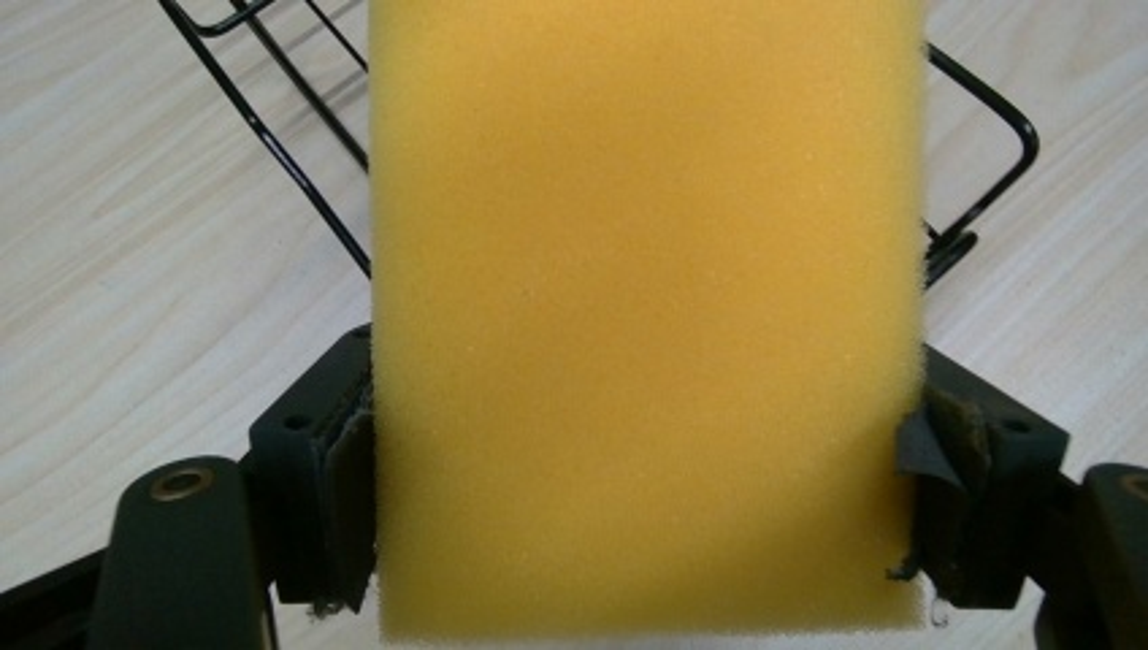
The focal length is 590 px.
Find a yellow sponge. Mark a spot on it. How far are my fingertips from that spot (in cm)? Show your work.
Where the fingertips would meet: at (627, 358), depth ≈ 11.2 cm
Yellow sponge: at (648, 312), depth ≈ 7.2 cm
Forward = object depth - fingertip depth = 7.2 - 11.2 = -4.0 cm
Right of the fingertips ≈ -0.1 cm
Down from the fingertips ≈ -0.8 cm
Straight-line distance = √(forward² + right² + down²) = √((-4.0)² + (-0.1)² + (-0.8)²) = 4.1 cm
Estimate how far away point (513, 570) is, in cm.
7.4
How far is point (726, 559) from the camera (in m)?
0.074
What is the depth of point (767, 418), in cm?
7.3
